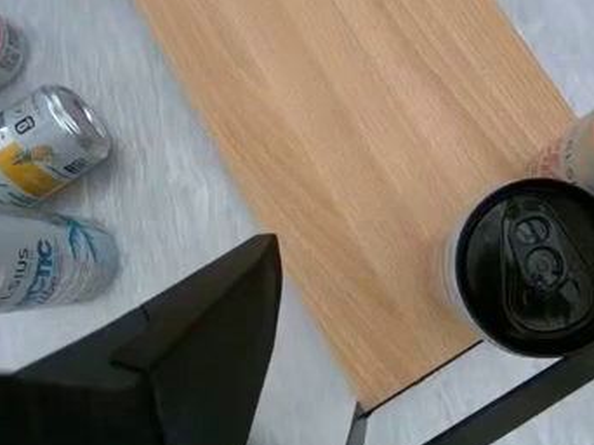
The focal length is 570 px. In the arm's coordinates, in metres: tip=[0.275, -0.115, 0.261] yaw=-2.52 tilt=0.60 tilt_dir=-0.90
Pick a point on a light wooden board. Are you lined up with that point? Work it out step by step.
Light wooden board: at (334, 86)
Spot straight below the gripper: (410, 295)
Gap right in the picture: about -0.046 m
Gap up in the picture: about 0.124 m
Picture right, in the arm's axes = (cos(yaw), sin(yaw)) = (cos(-2.52), sin(-2.52)) = (-0.813, -0.582)
Picture up, in the arm's axes = (-sin(yaw), cos(yaw)) = (0.582, -0.813)
Move = gap right * picture right + gap up * picture up = -0.046 * (-0.813, -0.582) + 0.124 * (0.582, -0.813) = (0.110, -0.074) m
Target = tip + move = (0.275, -0.115) + (0.110, -0.074) = (0.385, -0.189) m
Length of the move = sqrt(0.110^2 + (-0.074)^2) = 0.133 m
Lined up (within 0.02 m)? 0.133 >= 0.02, so no
